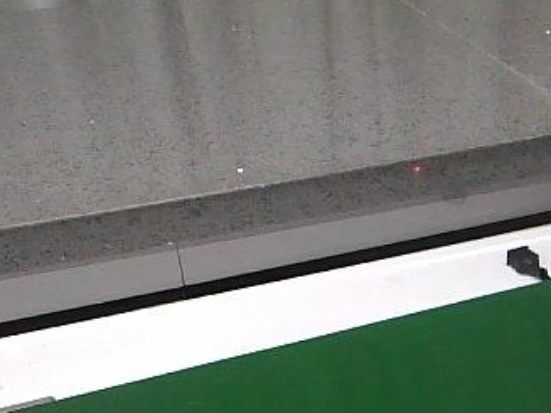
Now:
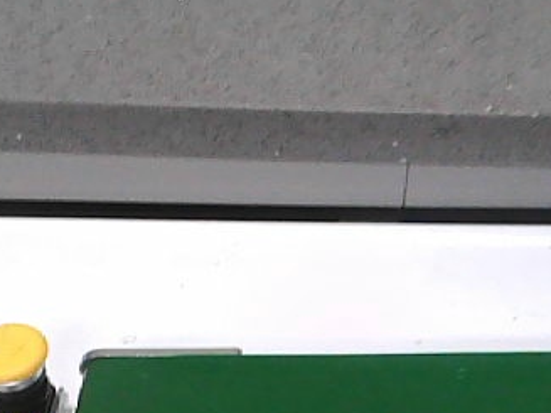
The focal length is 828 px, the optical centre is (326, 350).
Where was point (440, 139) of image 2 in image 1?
[195, 220]
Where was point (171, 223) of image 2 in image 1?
out of view
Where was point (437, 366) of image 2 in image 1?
[217, 371]
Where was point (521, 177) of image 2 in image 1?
[270, 239]
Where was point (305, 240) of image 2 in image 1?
[105, 327]
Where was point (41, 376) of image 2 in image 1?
out of view
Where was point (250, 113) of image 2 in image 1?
[30, 230]
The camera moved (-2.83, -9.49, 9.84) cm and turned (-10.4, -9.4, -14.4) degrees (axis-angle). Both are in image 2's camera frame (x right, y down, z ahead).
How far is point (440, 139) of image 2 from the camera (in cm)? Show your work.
Same point in image 1: (195, 220)
Lens distortion: small
Without the rotation = (195, 220) rotated by (10.4, 9.4, 14.4) degrees = (385, 50)
Disparity in y = 50 - 139 = -89 px
Pixels from centre = 50 - 350 = -300 px
Depth = (focal length * move down - pixels from centre * move ahead) / disparity = (828 * (-9.49) - (-300) * 9.84) / (-89) = (-7857.72 - (-2952)) / (-89) = -4905.72 / (-89) = 55.1 cm
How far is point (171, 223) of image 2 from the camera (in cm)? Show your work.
Same point in image 1: out of view, so can't triangulate
Depth by eye: about 59.0 cm
